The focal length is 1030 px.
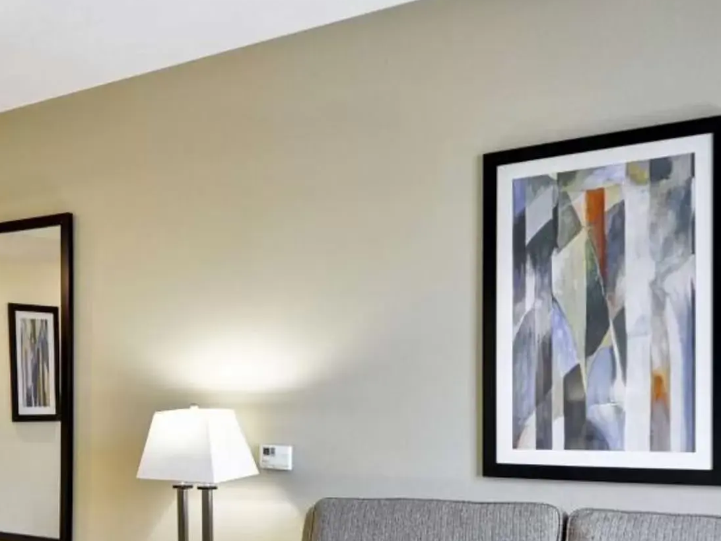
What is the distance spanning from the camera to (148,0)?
358 centimetres

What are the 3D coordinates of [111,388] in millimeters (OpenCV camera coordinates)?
(-1061, 503, 4276)

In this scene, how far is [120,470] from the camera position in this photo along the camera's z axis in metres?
4.20

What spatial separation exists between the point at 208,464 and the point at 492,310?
3.51 feet

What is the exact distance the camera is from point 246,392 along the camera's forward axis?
392 cm

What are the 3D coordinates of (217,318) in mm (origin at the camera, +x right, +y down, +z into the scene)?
(-566, 193, 4022)

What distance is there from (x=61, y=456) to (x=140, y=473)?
0.94 m

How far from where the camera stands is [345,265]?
3.74 meters

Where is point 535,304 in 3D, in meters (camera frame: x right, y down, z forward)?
(0.54, 0.12, 3.32)

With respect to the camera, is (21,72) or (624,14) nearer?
(624,14)

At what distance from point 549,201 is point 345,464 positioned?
1126 mm

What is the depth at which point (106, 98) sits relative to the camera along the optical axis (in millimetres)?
4426

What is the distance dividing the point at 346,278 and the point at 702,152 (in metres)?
1.23

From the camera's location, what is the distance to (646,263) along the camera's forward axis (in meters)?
3.16

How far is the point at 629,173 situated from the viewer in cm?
322

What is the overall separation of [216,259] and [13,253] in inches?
46.0

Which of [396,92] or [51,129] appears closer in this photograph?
[396,92]

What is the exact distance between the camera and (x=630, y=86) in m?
3.28

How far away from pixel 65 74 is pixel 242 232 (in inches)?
41.3

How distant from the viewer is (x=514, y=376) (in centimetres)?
332
